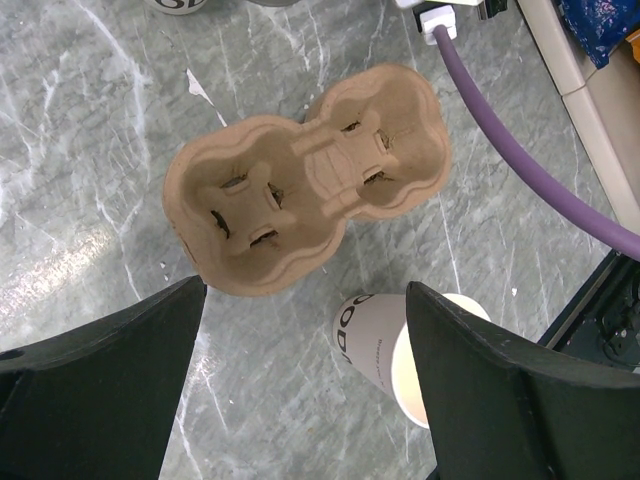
Give me the depth of the surface at (404, 19).
375mm
which one is more distant the surface at (625, 184) or the surface at (65, 420)
the surface at (625, 184)
Judging from the image, how far is the surface at (511, 85) from the surface at (41, 410)?
499mm
Taking depth into account, what's the distance between the surface at (404, 19) and the surface at (308, 451)?
408mm
the depth at the surface at (41, 410)?
64mm
